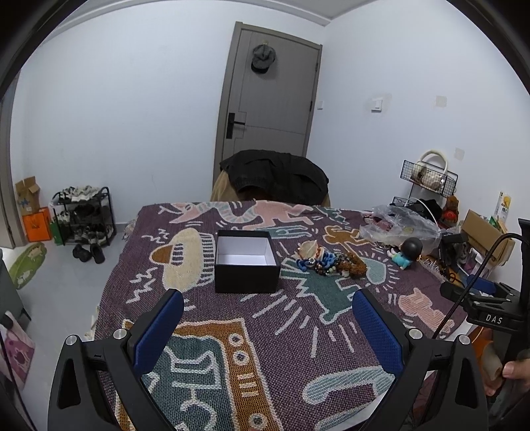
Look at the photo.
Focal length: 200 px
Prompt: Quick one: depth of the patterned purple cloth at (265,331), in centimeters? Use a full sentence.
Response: The depth of the patterned purple cloth at (265,331) is 27.0 centimeters.

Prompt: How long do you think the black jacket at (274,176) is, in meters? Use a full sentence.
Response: Lengthwise, the black jacket at (274,176) comes in at around 0.489 meters.

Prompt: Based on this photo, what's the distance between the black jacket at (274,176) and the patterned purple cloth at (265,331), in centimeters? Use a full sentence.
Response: The vector from the black jacket at (274,176) to the patterned purple cloth at (265,331) has a length of 70.3 centimeters.

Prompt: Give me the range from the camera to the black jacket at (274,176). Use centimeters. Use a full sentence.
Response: The black jacket at (274,176) lies at roughly 86.1 centimeters from the camera.

